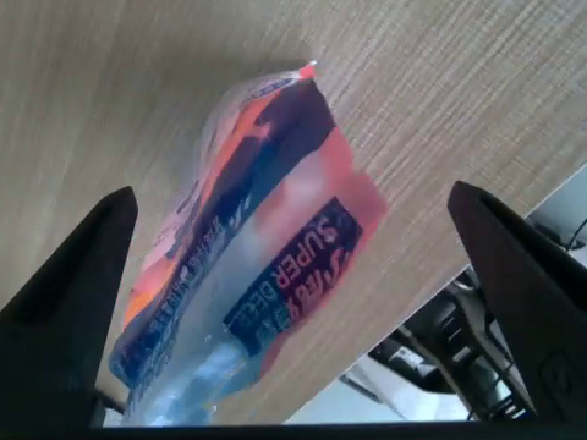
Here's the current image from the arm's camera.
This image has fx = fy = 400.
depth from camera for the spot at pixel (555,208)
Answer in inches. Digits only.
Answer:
39.4
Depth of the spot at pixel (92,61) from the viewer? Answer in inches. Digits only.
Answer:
9.5
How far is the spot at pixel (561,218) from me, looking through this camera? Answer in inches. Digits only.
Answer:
39.7
